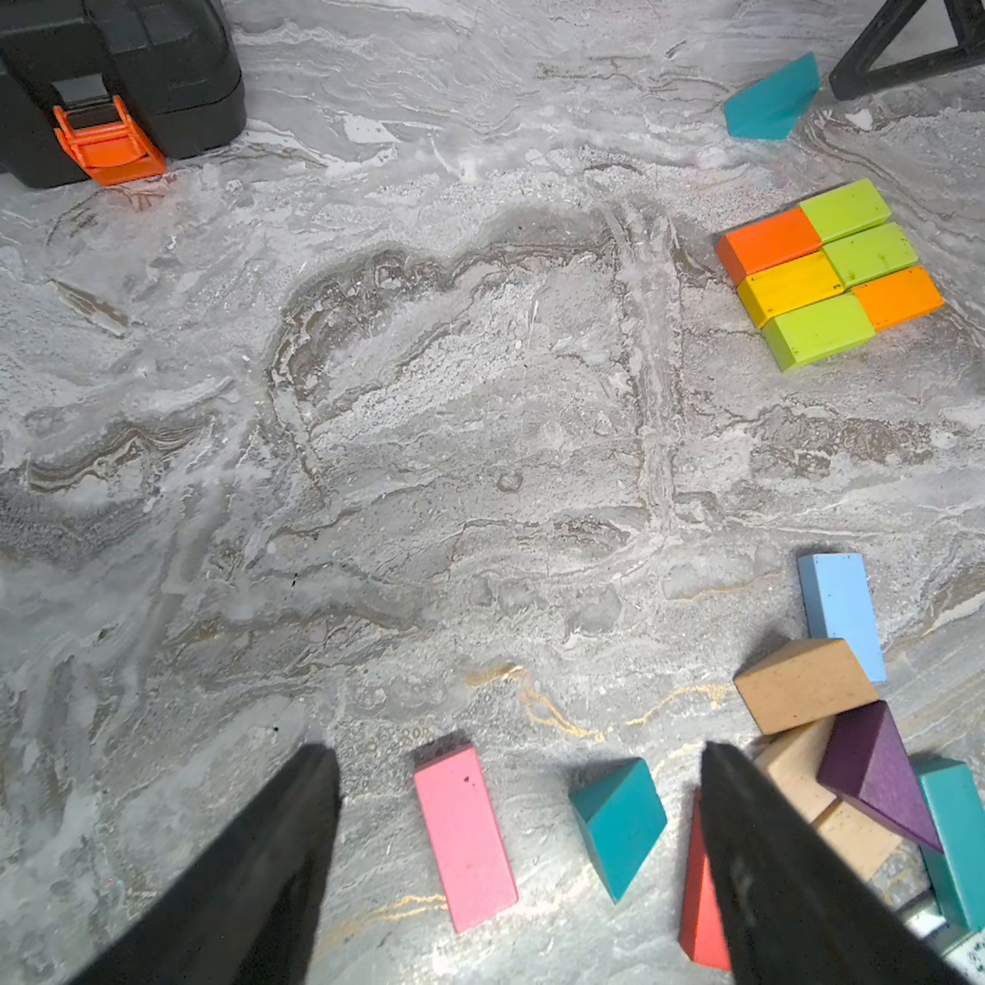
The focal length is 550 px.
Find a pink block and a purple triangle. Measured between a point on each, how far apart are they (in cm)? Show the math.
Pink block: pixel (454, 798), depth ≈ 24.2 cm
Purple triangle: pixel (864, 771), depth ≈ 23.6 cm
Gap in the image plane ≈ 17.7 cm
Depth gap = 24.2 - 23.6 = 0.6 cm
Total distance = sqrt(gap in the image plane^2 + depth gap^2) = sqrt(17.7^2 + 0.6^2) = 17.7 cm
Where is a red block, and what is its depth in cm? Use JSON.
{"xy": [706, 949], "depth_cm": 23.8}
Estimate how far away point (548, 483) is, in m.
0.301
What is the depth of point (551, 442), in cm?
30.8
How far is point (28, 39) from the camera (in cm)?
25.5
